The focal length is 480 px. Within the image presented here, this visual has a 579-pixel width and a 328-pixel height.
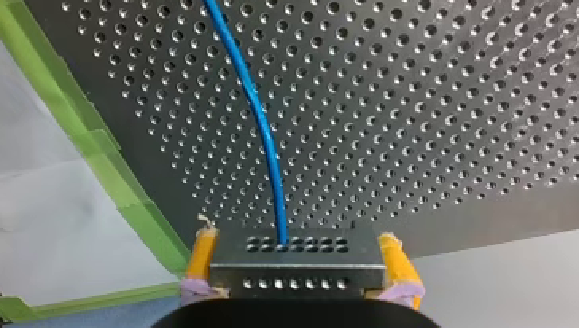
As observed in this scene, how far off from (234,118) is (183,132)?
5.2 cm

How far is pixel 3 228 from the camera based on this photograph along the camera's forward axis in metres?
0.566

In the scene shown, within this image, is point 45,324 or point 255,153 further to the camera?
point 45,324

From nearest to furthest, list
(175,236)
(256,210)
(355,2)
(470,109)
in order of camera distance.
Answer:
(355,2), (470,109), (256,210), (175,236)

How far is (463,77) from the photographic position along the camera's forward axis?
1.213 ft

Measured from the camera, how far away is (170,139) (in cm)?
43.7

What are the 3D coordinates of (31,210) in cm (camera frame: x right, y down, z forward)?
(-28.5, 5.2, 53.0)

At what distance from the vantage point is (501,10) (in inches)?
13.26

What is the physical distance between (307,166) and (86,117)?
204 millimetres

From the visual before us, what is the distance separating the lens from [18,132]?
458mm

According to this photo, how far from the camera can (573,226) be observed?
1.476 feet

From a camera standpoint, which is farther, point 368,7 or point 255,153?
point 255,153

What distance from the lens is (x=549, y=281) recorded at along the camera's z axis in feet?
1.702

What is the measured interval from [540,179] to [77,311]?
586mm

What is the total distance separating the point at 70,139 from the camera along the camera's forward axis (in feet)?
1.477

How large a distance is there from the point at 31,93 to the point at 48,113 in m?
0.022

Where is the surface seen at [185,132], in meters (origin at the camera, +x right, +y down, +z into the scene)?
(-0.094, -0.028, 0.434)

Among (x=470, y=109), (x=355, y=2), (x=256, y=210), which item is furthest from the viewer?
(x=256, y=210)

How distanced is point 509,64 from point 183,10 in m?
0.246

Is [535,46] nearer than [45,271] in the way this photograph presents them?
Yes

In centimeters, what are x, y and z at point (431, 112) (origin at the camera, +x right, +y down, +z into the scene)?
(11.6, -4.2, 39.2)

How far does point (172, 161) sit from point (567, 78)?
0.337 meters

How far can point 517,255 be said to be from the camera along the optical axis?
503 millimetres
